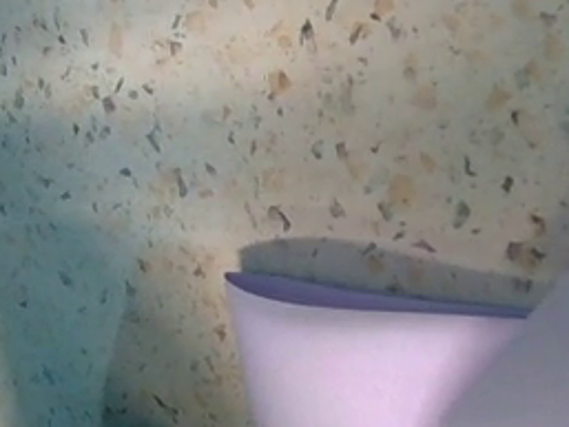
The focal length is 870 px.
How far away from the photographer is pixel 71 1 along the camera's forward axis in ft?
0.493

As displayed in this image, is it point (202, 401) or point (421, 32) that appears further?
point (202, 401)

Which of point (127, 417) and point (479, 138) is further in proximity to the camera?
point (127, 417)

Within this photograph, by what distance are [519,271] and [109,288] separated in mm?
86

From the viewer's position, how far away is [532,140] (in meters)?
0.095

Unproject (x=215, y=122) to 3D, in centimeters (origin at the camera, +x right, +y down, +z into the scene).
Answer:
(-1.0, -1.3, 13.2)

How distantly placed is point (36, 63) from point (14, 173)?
26mm

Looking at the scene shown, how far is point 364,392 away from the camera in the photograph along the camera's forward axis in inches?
4.55

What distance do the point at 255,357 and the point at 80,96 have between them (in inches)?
2.30

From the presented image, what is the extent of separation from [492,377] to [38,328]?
114 millimetres

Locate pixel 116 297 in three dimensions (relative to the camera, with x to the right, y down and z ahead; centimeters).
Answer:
(-3.1, 1.6, 16.2)

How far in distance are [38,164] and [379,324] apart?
0.087 meters

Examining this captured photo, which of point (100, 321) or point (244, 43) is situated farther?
point (100, 321)

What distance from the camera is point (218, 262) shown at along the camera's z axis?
0.455 ft

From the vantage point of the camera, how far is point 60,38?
156mm

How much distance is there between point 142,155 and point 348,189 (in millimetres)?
44

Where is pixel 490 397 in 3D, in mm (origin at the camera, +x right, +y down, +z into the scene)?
(24, 22, 99)

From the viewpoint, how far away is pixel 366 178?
4.46 inches

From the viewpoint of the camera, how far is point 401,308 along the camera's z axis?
110mm

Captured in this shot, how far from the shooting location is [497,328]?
0.099 meters

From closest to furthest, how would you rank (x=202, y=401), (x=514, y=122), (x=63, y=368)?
1. (x=514, y=122)
2. (x=202, y=401)
3. (x=63, y=368)

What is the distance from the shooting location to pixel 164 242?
0.483 feet

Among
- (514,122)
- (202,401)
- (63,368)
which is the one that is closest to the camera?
(514,122)
